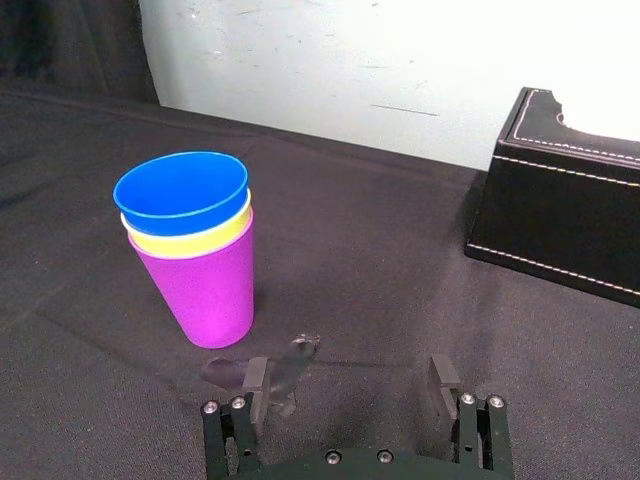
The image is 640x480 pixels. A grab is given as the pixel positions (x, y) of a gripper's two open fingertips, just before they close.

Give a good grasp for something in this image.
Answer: [[108, 250], [272, 212]]

